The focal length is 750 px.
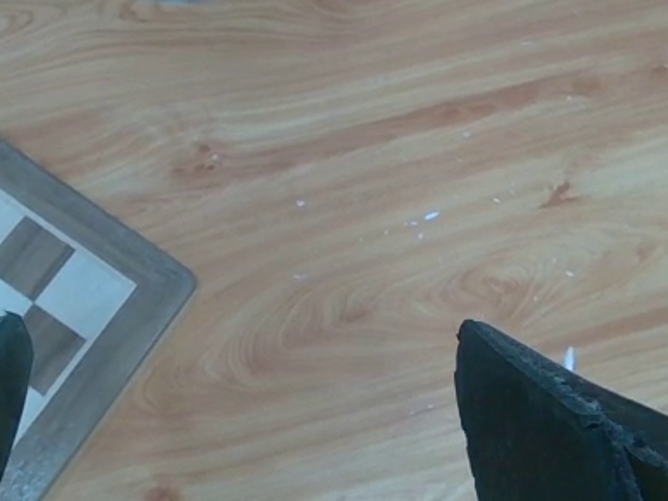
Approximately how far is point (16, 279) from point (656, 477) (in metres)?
0.301

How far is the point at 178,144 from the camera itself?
0.389 metres

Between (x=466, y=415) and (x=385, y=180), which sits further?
(x=385, y=180)

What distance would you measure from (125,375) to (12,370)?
0.194 metres

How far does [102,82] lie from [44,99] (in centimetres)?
3.3

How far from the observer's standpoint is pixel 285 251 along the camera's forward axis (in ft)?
1.255

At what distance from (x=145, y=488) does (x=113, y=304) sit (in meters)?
0.085

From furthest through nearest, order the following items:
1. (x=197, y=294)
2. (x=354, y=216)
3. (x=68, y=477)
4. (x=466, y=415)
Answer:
(x=354, y=216) > (x=197, y=294) > (x=68, y=477) > (x=466, y=415)

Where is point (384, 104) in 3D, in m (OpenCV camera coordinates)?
(0.026, -0.081, 0.420)

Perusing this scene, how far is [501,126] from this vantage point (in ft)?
1.412

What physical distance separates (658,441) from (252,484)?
0.902 ft

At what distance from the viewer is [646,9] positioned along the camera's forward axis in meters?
0.476

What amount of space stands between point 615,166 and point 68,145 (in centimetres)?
30.0

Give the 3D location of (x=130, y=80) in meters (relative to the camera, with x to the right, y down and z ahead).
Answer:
(-0.111, -0.092, 0.395)

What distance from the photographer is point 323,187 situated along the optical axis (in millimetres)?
397

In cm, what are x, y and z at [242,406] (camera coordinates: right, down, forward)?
(-4.4, 7.5, 35.4)

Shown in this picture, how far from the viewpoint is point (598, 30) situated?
464 millimetres

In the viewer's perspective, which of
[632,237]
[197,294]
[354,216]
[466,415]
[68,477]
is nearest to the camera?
[466,415]

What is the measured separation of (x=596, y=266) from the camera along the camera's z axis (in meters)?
0.414

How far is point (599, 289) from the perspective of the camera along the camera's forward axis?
0.410 metres

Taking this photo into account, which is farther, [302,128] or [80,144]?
[302,128]

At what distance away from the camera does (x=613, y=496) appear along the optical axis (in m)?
0.091

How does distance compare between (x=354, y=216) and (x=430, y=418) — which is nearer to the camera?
(x=430, y=418)
